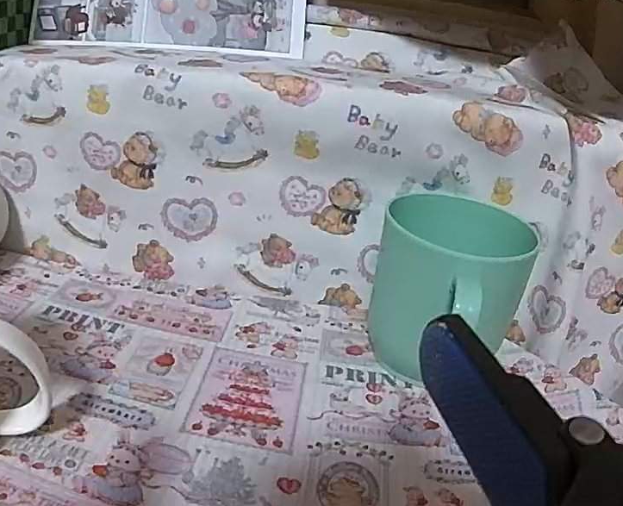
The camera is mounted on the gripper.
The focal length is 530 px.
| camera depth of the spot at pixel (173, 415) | 24.7 cm |
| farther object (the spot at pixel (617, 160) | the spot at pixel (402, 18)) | the spot at pixel (402, 18) |
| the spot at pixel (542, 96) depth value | 32.1 cm |
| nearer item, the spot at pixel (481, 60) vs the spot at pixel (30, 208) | the spot at pixel (30, 208) |
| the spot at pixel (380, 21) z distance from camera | 39.3 cm |
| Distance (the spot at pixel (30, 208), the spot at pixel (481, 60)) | 36.6 cm |
